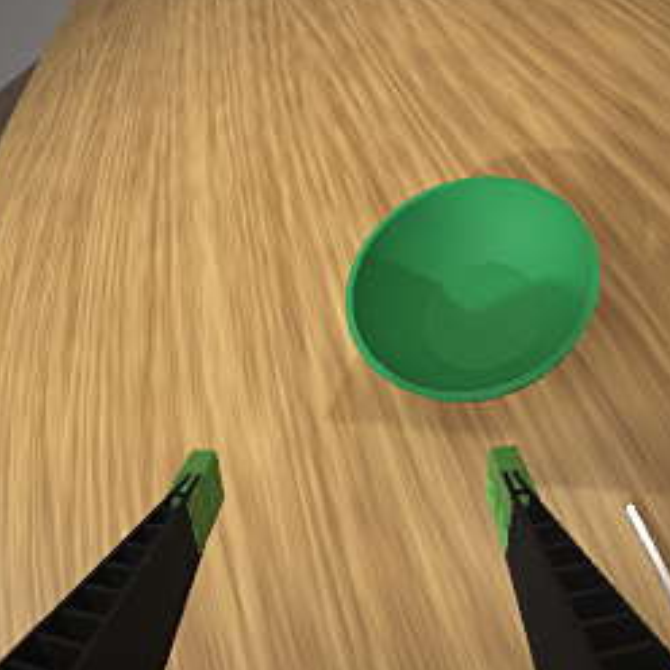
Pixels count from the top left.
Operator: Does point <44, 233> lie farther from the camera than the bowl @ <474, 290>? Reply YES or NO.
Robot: YES.
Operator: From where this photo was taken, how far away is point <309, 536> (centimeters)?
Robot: The camera is 20.1 centimeters from point <309, 536>.
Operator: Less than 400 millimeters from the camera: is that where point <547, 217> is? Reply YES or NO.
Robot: YES.
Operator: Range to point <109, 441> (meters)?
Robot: Close to 0.266 meters.
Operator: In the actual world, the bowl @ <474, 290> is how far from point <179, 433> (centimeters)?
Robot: Best guess: 15.1 centimeters.
